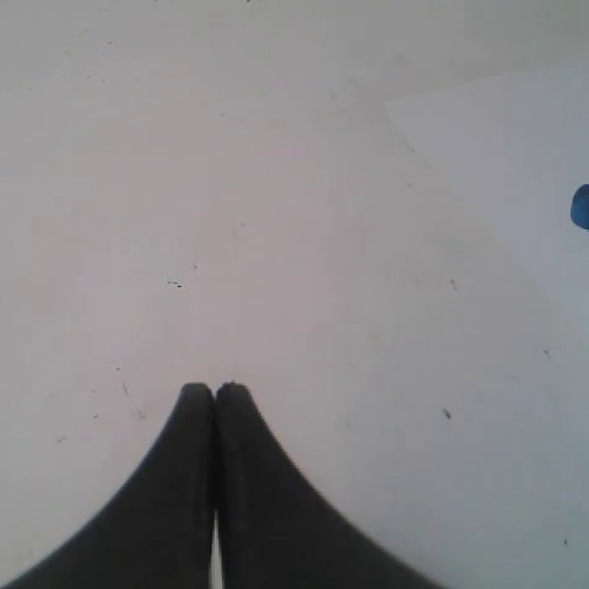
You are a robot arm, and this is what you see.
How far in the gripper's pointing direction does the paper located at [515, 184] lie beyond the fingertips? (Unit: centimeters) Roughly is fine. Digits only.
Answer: 22
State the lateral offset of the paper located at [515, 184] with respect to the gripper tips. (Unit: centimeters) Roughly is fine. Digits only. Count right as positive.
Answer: +16
